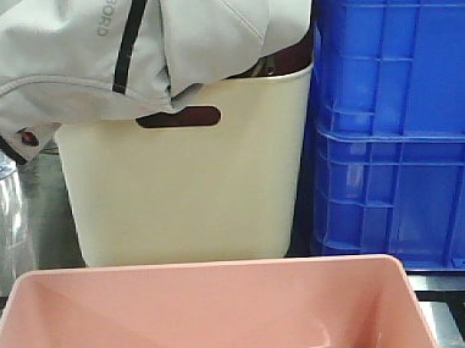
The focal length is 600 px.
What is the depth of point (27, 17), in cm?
44.0
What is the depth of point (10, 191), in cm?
81.0
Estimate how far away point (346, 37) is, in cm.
53.9
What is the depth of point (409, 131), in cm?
57.2
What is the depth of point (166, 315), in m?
0.524
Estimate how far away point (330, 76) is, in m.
0.583
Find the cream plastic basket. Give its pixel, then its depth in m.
(231, 188), 0.586 m
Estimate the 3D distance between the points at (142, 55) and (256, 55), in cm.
9.0
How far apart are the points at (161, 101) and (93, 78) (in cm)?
5.1
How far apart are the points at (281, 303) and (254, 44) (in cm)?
23.0
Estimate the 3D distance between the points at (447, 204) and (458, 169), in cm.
4.1
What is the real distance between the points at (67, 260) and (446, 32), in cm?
46.6
